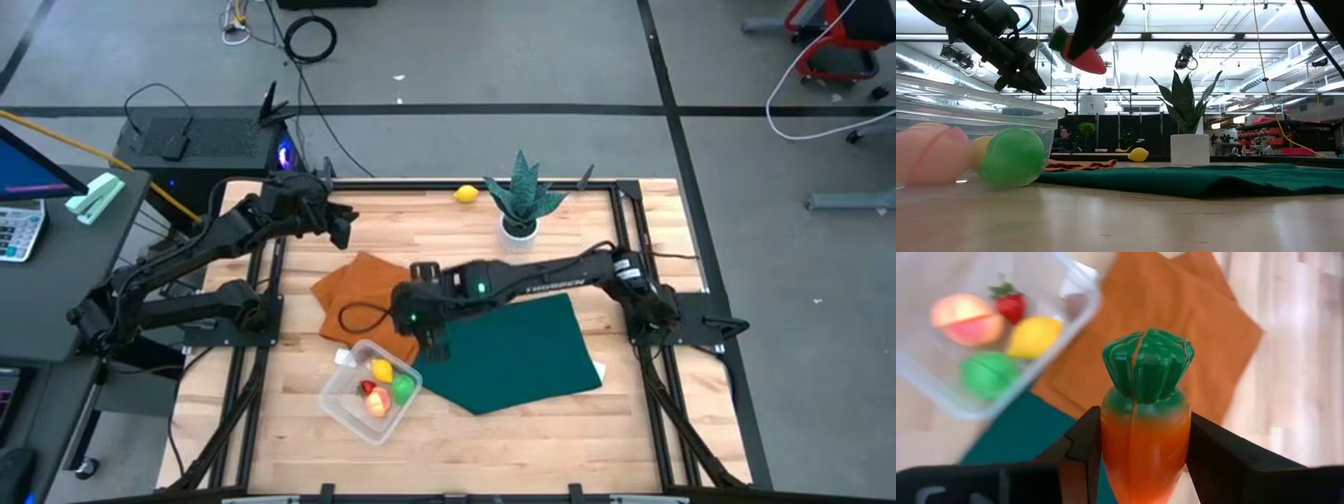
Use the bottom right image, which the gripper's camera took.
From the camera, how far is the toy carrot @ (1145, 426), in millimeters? about 81 millimeters
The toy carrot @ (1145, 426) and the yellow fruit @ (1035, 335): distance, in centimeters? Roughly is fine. about 18 centimeters
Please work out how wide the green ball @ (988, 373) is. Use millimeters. about 45 millimeters
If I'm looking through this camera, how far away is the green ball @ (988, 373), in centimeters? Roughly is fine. about 21 centimeters
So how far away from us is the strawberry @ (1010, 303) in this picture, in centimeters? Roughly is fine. about 23 centimeters
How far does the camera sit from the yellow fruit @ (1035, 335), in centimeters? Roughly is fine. about 23 centimeters
